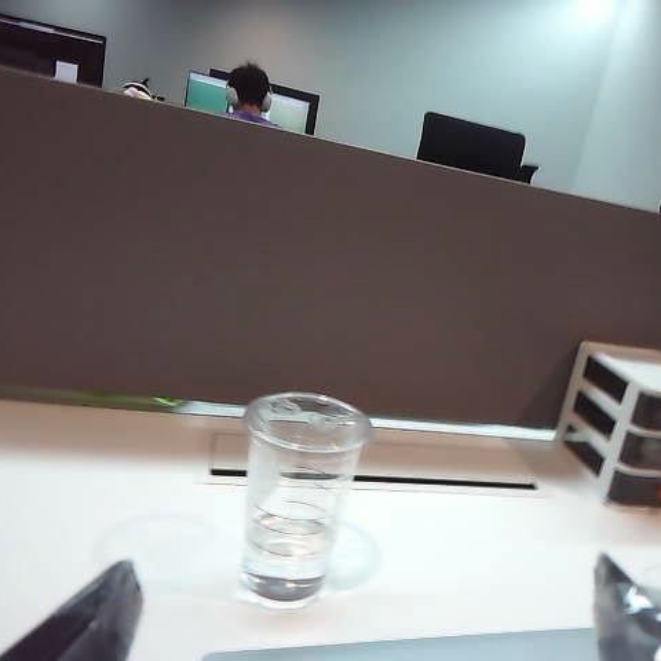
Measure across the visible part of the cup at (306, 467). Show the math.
Actual span ≈ 15.9 cm
Edges: (304, 601), (308, 393)
Span in the image = √((308 - 304)² + (601 - 393)²) = 208 px
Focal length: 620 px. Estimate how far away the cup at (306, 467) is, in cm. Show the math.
Depth = focal length × actual span / span in the image = 620 × 15.9 / 208 = 47.4 cm
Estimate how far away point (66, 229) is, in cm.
63.7
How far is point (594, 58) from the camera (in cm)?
387.5
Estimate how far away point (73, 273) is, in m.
0.653
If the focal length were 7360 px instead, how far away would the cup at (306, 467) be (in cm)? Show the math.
Depth = focal length × actual span / span in the image = 7360 × 15.9 / 208 = 562.6 cm
